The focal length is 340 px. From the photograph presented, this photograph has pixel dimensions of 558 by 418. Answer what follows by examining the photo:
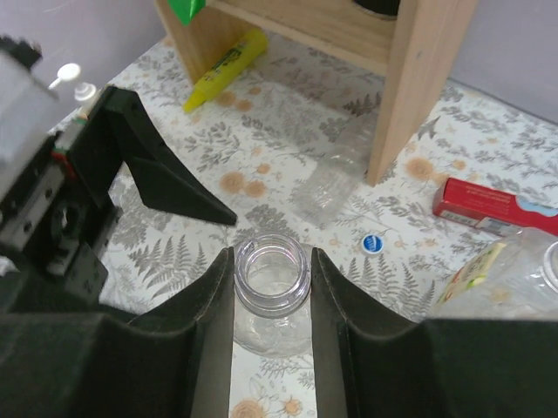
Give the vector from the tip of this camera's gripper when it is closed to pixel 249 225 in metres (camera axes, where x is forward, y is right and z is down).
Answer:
(0.358, -0.042, 0.000)

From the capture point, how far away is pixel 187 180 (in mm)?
242

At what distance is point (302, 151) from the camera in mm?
554

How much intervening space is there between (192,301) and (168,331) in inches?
1.01

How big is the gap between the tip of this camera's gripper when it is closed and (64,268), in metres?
0.122

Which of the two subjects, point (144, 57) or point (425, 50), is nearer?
point (425, 50)

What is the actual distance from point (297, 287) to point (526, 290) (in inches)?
7.73

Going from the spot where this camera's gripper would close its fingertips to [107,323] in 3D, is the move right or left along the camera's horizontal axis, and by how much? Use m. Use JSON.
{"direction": "left", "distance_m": 0.019}

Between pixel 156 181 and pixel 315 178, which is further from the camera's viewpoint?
pixel 315 178

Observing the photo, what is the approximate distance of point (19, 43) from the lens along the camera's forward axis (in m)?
0.129

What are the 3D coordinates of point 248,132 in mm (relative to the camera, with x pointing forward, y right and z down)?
(585, -52, -137)

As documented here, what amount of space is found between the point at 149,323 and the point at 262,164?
0.493 metres

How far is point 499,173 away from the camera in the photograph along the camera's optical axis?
49.5 cm

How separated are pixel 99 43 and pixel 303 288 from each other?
74.3 centimetres

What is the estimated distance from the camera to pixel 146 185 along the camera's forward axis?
250mm

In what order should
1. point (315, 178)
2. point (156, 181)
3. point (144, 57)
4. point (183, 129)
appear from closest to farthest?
point (156, 181)
point (315, 178)
point (183, 129)
point (144, 57)

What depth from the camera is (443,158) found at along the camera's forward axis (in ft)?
1.695

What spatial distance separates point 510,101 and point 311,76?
0.334m

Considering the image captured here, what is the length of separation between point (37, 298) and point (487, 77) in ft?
2.153

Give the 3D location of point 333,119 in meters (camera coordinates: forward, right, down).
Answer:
(0.575, 0.091, -0.157)

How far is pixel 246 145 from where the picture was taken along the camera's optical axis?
57.3cm

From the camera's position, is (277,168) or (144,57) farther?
(144,57)

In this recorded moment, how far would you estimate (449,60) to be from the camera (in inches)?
18.23

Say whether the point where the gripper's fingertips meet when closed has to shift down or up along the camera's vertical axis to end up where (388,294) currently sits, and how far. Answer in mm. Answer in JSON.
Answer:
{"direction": "down", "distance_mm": 86}

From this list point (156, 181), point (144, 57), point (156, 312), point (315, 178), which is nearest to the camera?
point (156, 312)

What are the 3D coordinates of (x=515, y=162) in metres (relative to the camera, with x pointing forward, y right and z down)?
(0.499, 0.348, -0.074)

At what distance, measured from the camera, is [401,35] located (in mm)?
290
